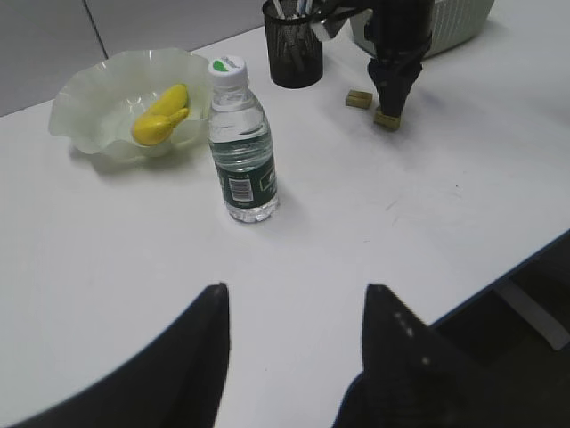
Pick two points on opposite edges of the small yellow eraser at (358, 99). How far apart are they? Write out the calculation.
True size: about 3.2 cm
Edge pixels: (347, 97), (370, 101)
Size in the image = sqrt((370 - 347)^2 + (101 - 97)^2) = 23 px
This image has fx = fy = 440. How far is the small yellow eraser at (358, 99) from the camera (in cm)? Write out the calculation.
Depth = focal length * true size / size in the image = 440 * 3.2 / 23 = 61.2 cm
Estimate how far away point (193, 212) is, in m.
0.48
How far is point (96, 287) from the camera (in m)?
0.43
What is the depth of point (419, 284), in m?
0.40
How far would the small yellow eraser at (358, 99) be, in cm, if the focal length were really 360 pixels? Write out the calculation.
Depth = focal length * true size / size in the image = 360 * 3.2 / 23 = 50.1 cm
